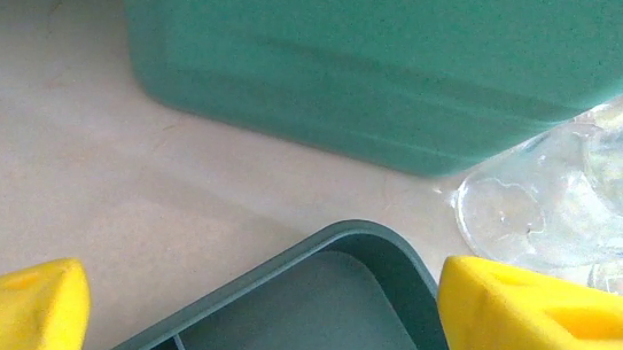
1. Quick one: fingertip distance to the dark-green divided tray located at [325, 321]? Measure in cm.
7.5 centimeters
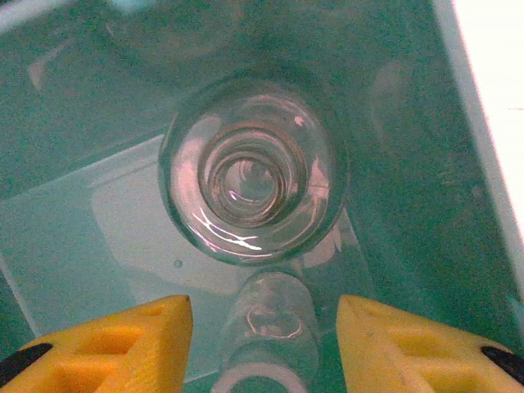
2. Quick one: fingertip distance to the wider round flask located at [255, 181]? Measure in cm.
4.6 centimeters
